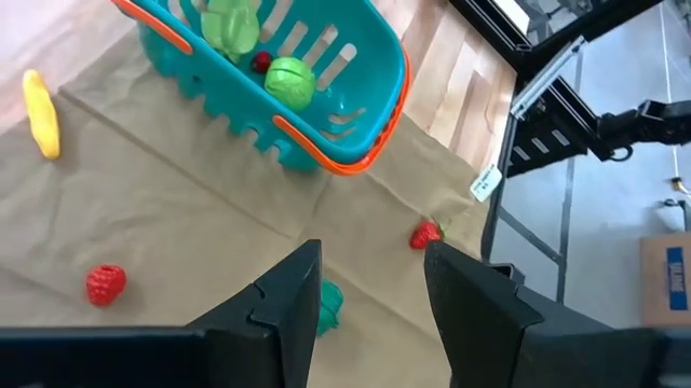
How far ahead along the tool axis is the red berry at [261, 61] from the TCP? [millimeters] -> 276 millimeters
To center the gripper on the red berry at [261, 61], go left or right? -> Left
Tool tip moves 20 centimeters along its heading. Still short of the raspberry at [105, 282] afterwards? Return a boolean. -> False
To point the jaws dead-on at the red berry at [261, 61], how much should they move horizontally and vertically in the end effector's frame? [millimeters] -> Left 97 millimeters, then up 64 millimeters
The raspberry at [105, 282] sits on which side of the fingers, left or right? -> Left
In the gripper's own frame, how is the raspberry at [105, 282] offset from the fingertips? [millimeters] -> Left 173 millimeters, then down 78 millimeters, then forward 102 millimeters
